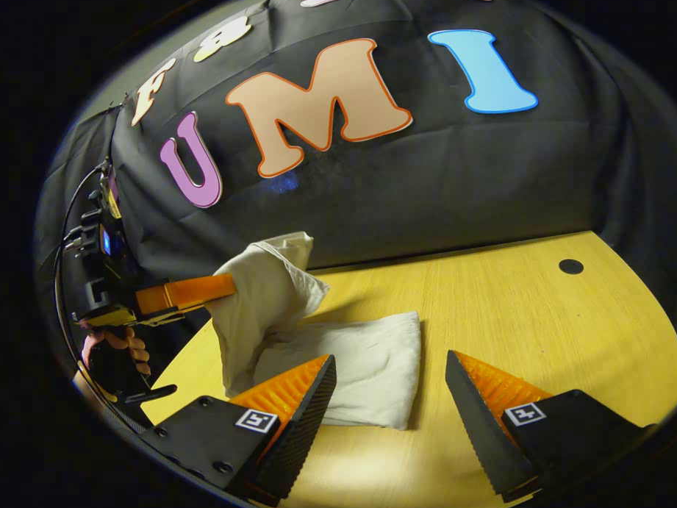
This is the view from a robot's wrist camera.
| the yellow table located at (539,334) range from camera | 232 millimeters. |
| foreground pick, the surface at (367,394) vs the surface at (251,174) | The surface at (367,394). |
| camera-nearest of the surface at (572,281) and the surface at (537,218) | The surface at (572,281). |
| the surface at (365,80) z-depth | 356 millimeters. |
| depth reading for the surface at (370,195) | 500 millimeters. |
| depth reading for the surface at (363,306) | 493 millimeters. |
